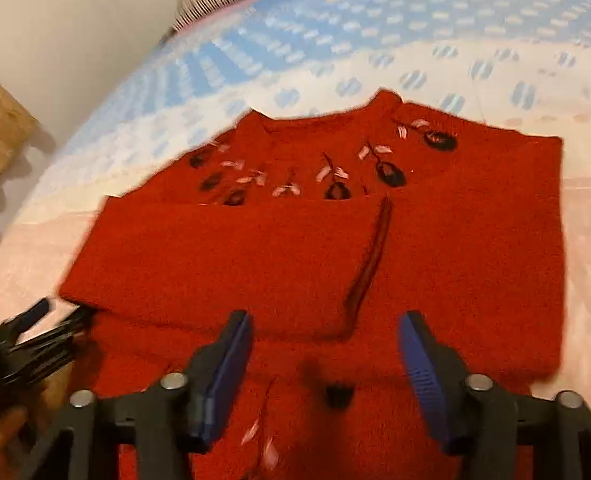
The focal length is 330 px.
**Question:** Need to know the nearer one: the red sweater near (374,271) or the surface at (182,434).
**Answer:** the surface at (182,434)

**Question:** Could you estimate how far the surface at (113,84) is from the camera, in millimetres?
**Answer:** 1733mm

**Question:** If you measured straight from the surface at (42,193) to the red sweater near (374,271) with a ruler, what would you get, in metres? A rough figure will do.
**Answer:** 0.85m

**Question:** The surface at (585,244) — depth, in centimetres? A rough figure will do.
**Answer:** 14cm

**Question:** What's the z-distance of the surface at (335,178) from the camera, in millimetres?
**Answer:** 244mm

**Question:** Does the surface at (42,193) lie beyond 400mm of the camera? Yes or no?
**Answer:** yes

